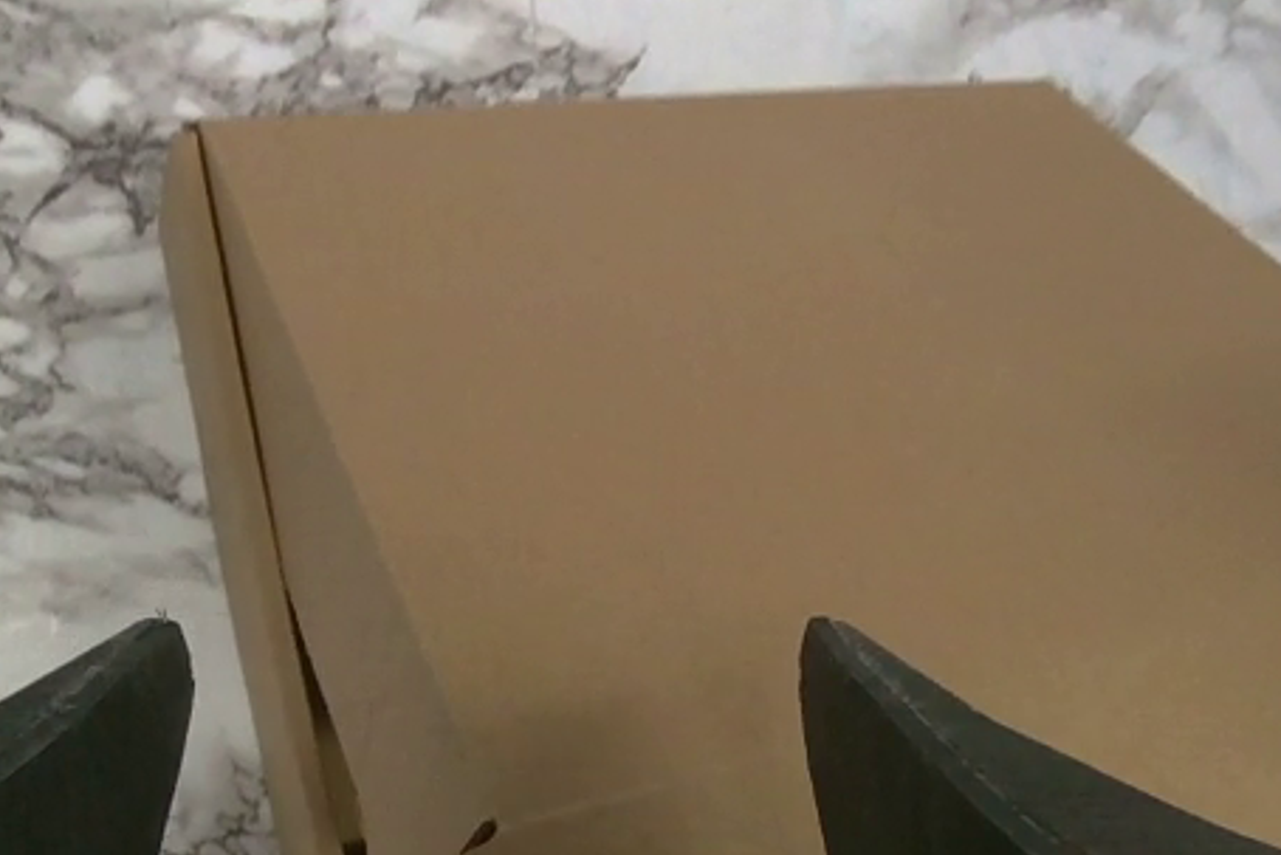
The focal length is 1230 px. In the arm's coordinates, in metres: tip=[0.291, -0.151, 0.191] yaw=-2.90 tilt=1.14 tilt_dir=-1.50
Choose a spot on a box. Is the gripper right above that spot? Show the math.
Box: pixel (675, 376)
Where the gripper would land: (412, 672)
Offset right in the picture ≈ 0.055 m
Offset up in the picture ≈ 0.060 m
Picture right, in the arm's axes = (cos(yaw), sin(yaw)) = (cos(-2.90), sin(-2.90)) = (-0.971, -0.239)
Picture up, in the arm's axes = (-sin(yaw), cos(yaw)) = (0.239, -0.971)
Move = offset right * picture right + offset up * picture up = 0.055 * (-0.971, -0.239) + 0.060 * (0.239, -0.971) = (-0.039, -0.071) m
Target = tip + move = (0.291, -0.151) + (-0.039, -0.071) = (0.252, -0.222) m
Distance to move = sqrt((-0.039)^2 + (-0.071)^2) = 0.081 m
Lined up (within 0.02 m)? 0.081 >= 0.02, so no
